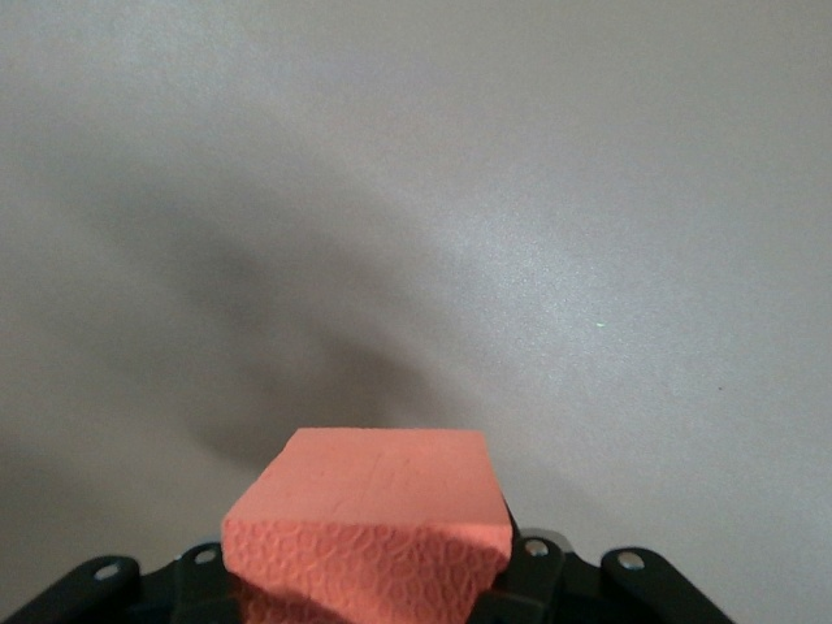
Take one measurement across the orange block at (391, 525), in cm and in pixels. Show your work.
Physical span ≈ 5.9 cm
Endpoints: (222, 525), (510, 525)
Apparent span = 510 − 222 = 288 px
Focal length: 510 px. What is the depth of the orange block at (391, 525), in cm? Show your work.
Depth = focal length × physical span / apparent span = 510 × 5.9 / 288 = 10.4 cm
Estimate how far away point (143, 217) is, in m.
0.227
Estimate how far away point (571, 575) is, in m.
0.110
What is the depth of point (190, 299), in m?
0.231
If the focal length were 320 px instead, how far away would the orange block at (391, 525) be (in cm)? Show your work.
Depth = focal length × physical span / apparent span = 320 × 5.9 / 288 = 6.6 cm
